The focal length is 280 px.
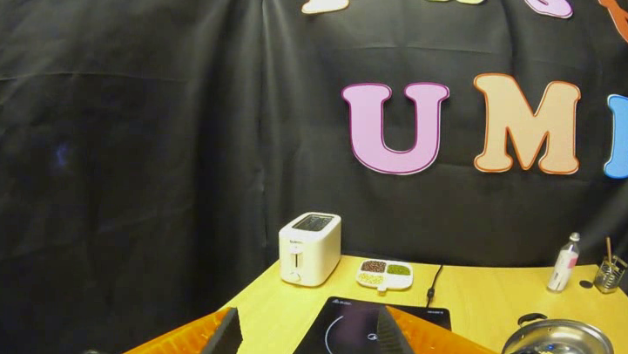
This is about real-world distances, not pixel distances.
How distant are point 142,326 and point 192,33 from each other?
0.956 meters

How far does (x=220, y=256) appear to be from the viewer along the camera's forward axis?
34.84 inches

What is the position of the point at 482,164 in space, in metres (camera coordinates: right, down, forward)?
(0.503, -0.048, 0.722)

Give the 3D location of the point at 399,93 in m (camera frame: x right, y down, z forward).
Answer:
(0.269, -0.299, 0.816)

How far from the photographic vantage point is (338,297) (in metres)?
0.554

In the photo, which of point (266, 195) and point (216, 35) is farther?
point (266, 195)

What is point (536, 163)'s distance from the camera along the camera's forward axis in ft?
2.109

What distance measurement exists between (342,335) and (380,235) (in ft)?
1.662

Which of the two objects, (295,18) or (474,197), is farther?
(295,18)

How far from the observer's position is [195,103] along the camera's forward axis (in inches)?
29.30

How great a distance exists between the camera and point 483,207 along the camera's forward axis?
736mm

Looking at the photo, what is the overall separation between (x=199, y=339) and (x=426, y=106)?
855 millimetres

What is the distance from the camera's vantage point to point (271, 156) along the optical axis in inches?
41.01

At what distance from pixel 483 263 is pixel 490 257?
3.3cm

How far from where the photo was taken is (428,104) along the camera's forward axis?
2.549 feet

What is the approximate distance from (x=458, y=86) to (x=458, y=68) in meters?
0.069

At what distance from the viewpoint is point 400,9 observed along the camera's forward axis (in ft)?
2.505

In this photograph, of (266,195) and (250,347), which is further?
(266,195)

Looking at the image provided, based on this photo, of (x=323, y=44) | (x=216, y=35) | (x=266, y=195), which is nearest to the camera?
(x=216, y=35)

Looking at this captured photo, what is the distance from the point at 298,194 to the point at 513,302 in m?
0.811

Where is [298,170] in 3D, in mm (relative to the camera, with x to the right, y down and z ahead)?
(-56, -27, 999)

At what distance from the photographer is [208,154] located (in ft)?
2.755

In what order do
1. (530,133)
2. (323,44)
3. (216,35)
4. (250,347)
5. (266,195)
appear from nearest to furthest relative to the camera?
(250,347) → (530,133) → (216,35) → (323,44) → (266,195)
